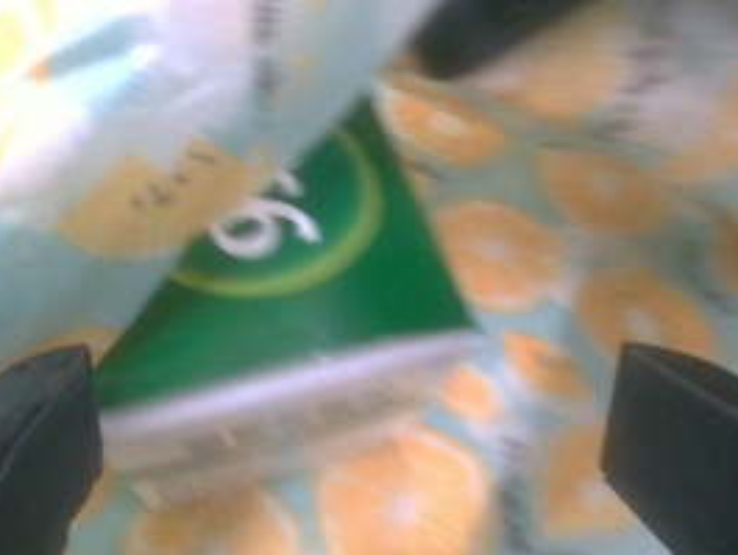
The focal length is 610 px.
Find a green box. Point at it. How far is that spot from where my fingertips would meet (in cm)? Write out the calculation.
Where the fingertips would meet: at (347, 369), depth ~ 11.2 cm
Green box: at (288, 299), depth ~ 11.2 cm
Forward = object depth - fingertip depth = 11.2 - 11.2 = 0.0 cm
Right of the fingertips ~ -1.1 cm
Down from the fingertips ~ -1.3 cm
Straight-line distance = sqrt(forward**2 + right**2 + down**2) = sqrt(0.0**2 + (-1.1)**2 + (-1.3)**2) = 1.7 cm
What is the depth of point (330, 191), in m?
0.122
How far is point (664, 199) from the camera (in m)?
0.228
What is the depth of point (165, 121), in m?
0.091
